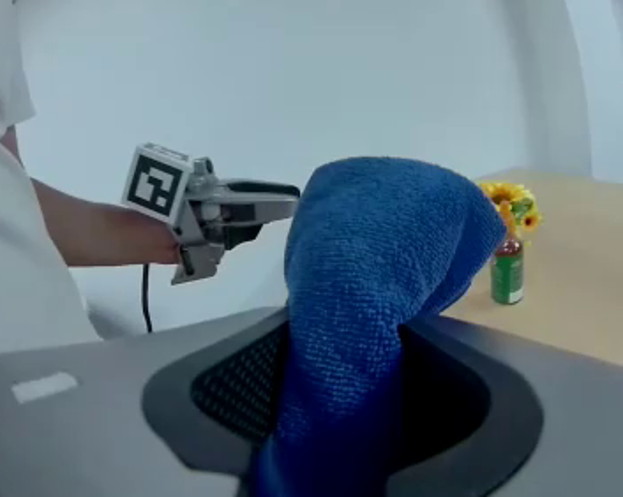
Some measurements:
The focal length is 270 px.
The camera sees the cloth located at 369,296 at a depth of 0.091 m.
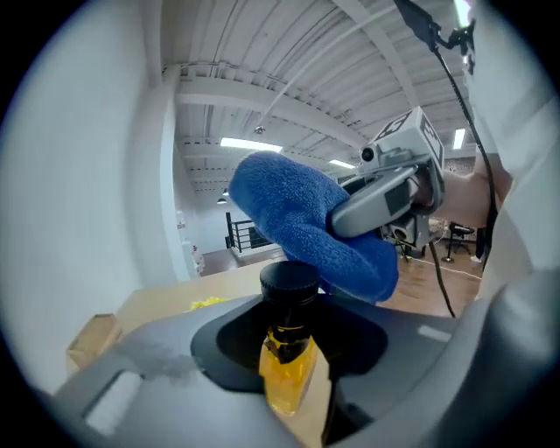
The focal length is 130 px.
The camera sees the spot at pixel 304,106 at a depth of 1.694 m.
